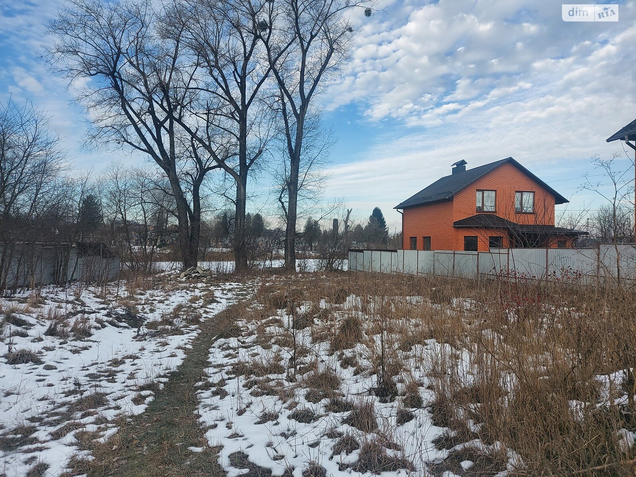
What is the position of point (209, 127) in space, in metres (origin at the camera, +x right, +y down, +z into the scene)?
(-6.10, -6.26, 21.36)

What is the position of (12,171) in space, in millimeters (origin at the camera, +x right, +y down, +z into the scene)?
(-8284, -1825, 10305)

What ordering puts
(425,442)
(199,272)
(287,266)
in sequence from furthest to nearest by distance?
1. (287,266)
2. (199,272)
3. (425,442)

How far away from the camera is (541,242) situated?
17.1 meters

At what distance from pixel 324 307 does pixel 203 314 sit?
148 inches

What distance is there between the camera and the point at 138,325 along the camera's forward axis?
8.59 metres

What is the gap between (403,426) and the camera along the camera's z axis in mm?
3547

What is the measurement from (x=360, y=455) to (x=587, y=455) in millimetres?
1633

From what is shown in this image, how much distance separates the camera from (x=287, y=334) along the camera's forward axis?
6.80 m

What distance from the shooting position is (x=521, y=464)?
268 cm

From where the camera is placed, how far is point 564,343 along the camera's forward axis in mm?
3660

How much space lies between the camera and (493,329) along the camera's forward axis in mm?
4367

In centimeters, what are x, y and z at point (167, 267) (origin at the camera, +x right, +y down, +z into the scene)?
(-942, 181, 2389)

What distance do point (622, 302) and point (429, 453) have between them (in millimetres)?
2061

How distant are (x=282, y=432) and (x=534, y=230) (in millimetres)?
17911

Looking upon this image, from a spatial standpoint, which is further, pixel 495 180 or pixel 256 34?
pixel 495 180

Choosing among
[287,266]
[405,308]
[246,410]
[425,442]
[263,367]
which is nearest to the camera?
[425,442]

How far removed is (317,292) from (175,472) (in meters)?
7.55

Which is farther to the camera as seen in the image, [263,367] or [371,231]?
[371,231]

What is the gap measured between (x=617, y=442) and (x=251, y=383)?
3.79 metres

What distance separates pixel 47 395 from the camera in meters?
4.47

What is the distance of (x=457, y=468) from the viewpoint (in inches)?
114

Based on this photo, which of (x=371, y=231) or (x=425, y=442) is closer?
(x=425, y=442)
